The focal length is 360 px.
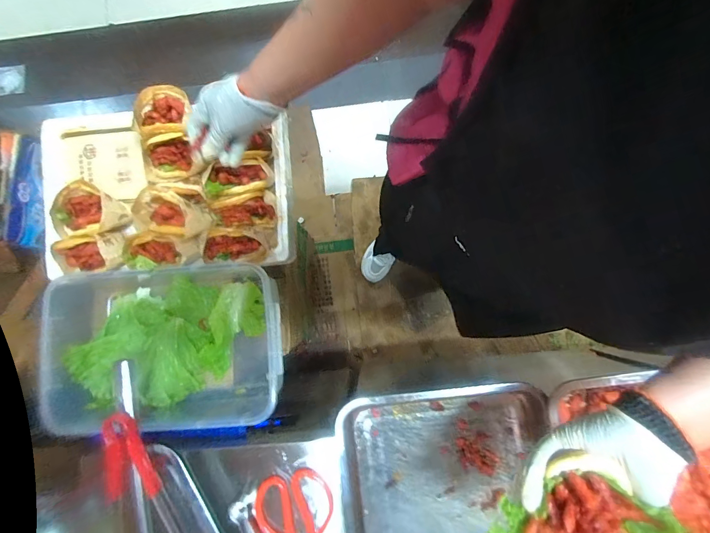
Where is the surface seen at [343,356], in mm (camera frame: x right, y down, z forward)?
(-43, 334, 1322)

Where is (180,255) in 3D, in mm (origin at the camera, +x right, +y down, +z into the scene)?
(-305, -20, 623)

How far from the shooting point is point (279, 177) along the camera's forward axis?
2.132ft

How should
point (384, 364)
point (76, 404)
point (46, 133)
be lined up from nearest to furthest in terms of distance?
point (76, 404), point (46, 133), point (384, 364)

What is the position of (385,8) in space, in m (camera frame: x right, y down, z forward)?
(0.031, -0.256, 0.355)

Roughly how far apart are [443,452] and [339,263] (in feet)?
3.049

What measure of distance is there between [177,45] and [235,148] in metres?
1.371

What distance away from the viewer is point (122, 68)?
149.7cm

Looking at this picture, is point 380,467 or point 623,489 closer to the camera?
point 623,489

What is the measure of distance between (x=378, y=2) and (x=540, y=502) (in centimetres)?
48.5

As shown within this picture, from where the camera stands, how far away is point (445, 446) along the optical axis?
516mm

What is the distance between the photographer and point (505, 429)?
0.515 metres

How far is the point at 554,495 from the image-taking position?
313 millimetres

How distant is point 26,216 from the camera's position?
1314 millimetres

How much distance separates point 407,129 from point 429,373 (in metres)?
1.044

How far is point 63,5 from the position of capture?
1486mm

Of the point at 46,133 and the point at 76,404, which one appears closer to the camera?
the point at 76,404

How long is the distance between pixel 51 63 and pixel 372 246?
1.484 m

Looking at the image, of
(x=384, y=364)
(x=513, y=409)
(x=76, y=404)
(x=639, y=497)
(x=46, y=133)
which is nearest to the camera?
(x=639, y=497)

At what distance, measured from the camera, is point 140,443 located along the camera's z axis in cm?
49.4

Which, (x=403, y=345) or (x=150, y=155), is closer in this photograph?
(x=150, y=155)

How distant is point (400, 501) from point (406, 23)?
613 mm

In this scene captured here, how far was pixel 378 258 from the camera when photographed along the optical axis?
4.294ft
